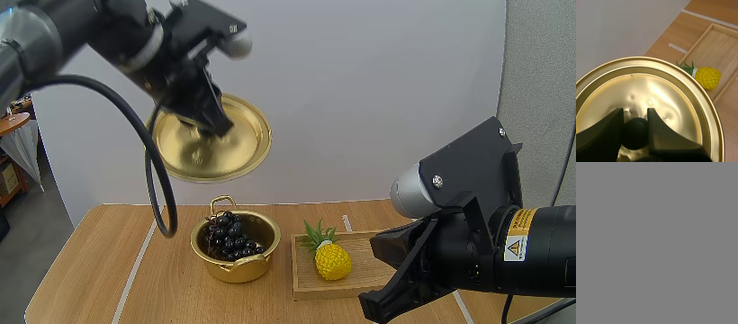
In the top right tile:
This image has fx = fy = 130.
Query: how much farther is the spot at x=577, y=112 compared to the spot at x=593, y=144
Use a full sentence.
Result: The difference in camera distance, the spot at x=577, y=112 minus the spot at x=593, y=144, is 2.9 in.
Query: Given the lid near x=640, y=98 and the spot at x=697, y=78, return the one farther from the camera. Use a full sentence.
Result: Seen from the camera, of the lid near x=640, y=98 and the spot at x=697, y=78 the further one is the spot at x=697, y=78.
Query: What's the z-distance of the spot at x=652, y=7 from the camera? Use a full sentence.
Result: The photo places the spot at x=652, y=7 at a depth of 16.8 in.
Query: the spot at x=732, y=100 vs the spot at x=661, y=122, which is further away
Use a full sentence.
Result: Between the spot at x=661, y=122 and the spot at x=732, y=100, the one that lies farther from the camera is the spot at x=732, y=100.
Query: Find the depth of the spot at x=717, y=17. Use a full sentence.
Result: Along the camera's viewing axis, the spot at x=717, y=17 is 19.5 in out.
